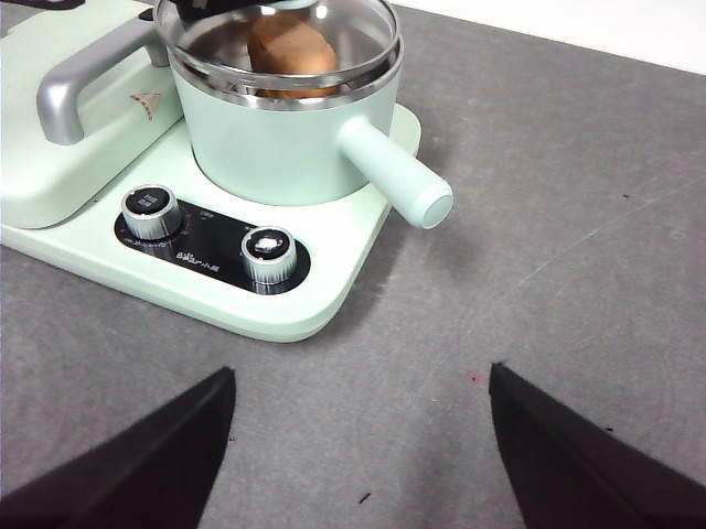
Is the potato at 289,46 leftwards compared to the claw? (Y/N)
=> Y
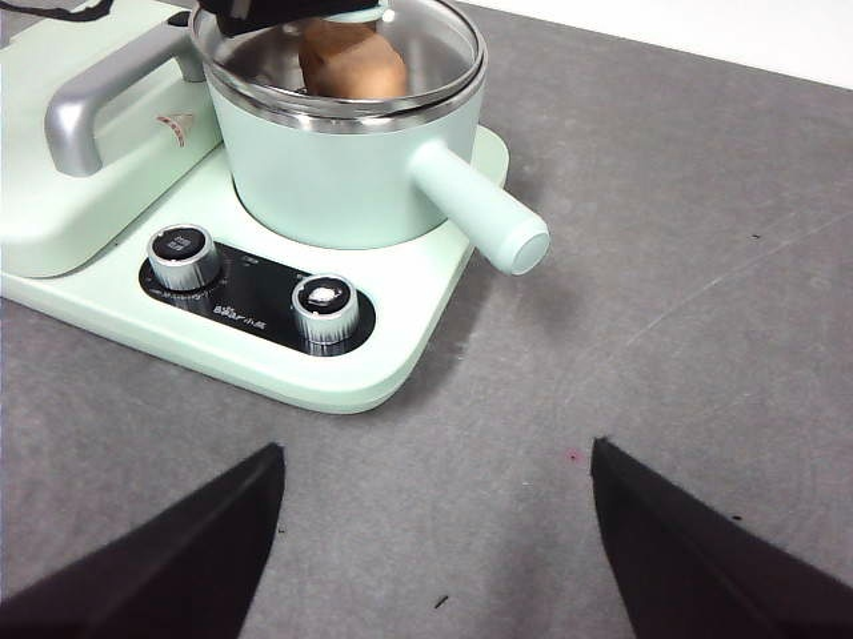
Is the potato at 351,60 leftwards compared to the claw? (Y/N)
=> Y
